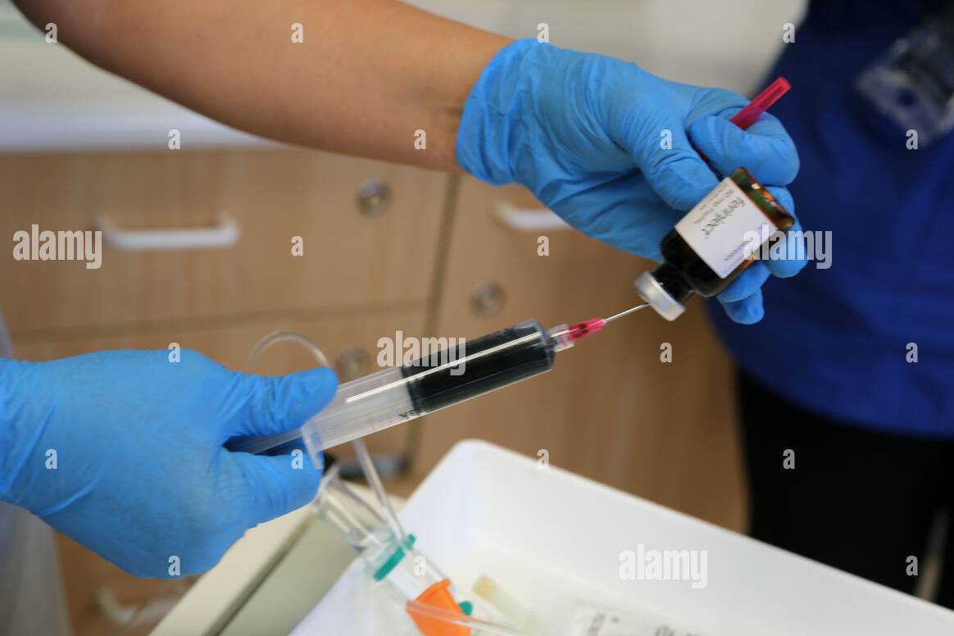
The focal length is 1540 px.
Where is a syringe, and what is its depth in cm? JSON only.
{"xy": [432, 383], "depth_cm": 55.9}
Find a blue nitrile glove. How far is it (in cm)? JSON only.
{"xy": [143, 451], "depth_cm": 52.2}
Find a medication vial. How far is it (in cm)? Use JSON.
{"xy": [715, 244], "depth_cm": 54.9}
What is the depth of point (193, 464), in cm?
52.4
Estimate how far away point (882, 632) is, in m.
0.583
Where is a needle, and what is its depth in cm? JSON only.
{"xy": [597, 323], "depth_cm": 57.7}
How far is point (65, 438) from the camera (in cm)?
51.7
